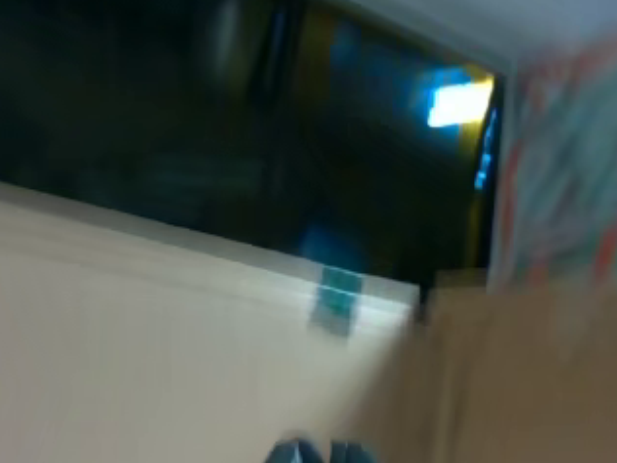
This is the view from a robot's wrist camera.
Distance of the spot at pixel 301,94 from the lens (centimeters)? I'd estimate 211.5cm.
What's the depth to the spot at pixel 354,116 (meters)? About 2.228m from the camera.
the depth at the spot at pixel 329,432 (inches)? That's 22.8in.
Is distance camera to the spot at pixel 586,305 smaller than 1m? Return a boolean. true
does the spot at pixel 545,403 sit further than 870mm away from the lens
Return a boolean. false
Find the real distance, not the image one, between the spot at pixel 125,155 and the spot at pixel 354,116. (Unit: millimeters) Roughly 820mm in a straight line.
